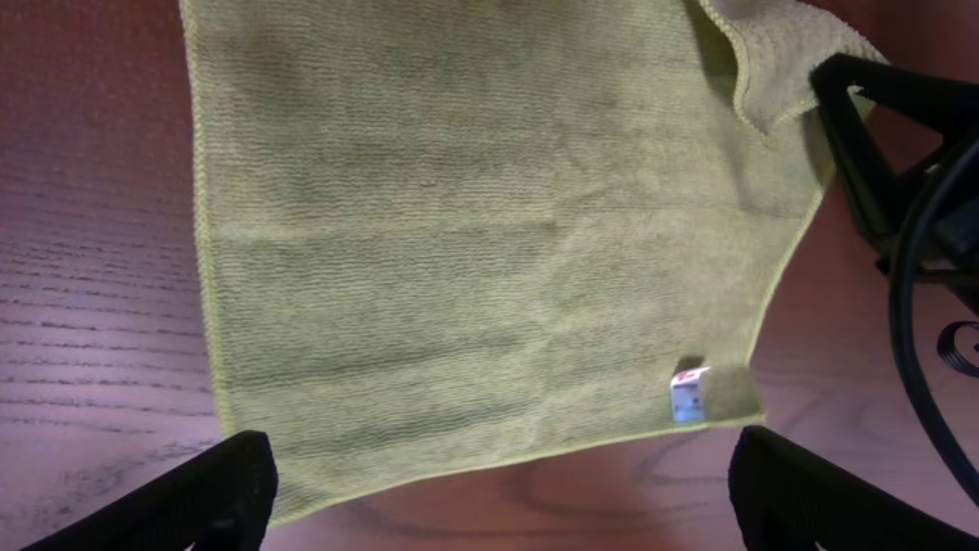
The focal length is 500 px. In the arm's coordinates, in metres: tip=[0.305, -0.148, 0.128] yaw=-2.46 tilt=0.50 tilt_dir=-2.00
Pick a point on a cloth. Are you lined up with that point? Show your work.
Cloth: at (508, 175)
Going straight down, the gripper lands at: (351, 286)
Offset right in the image ≈ 0.072 m
Offset up in the image ≈ 0.047 m
Image right, in the arm's axes = (cos(yaw), sin(yaw)) = (cos(-2.46), sin(-2.46)) = (-0.777, -0.630)
Image up, in the arm's axes = (-sin(yaw), cos(yaw)) = (0.630, -0.777)
Move = offset right × image right + offset up × image up = 0.072 × (-0.777, -0.630) + 0.047 × (0.630, -0.777) = (-0.026, -0.082) m
Target = tip + move = (0.305, -0.148) + (-0.026, -0.082) = (0.279, -0.230) m
Distance to move = √((-0.026)² + (-0.082)²) = 0.086 m
Lined up (within 0.02 m)? 0.086 ≥ 0.02, so no
